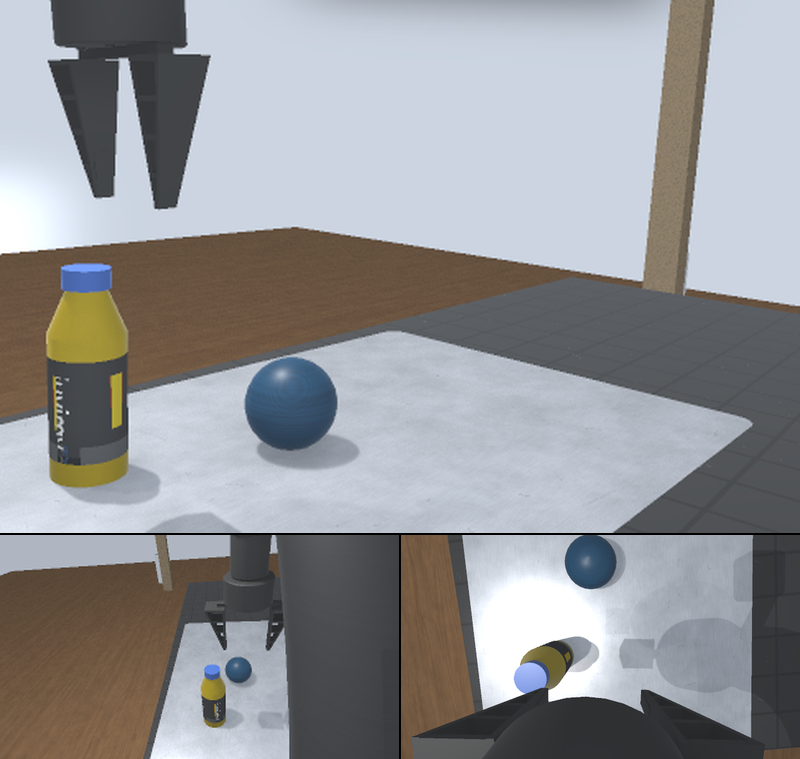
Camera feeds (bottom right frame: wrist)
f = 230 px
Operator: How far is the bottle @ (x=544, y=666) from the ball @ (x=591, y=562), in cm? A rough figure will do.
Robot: 13 cm
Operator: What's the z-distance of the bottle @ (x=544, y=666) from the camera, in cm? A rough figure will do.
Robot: 22 cm
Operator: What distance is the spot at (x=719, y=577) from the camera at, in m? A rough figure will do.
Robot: 0.34 m
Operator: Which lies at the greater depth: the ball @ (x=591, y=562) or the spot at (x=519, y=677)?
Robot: The ball @ (x=591, y=562)
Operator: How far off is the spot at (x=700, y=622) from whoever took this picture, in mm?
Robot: 344 mm
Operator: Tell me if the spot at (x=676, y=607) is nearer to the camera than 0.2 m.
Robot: No
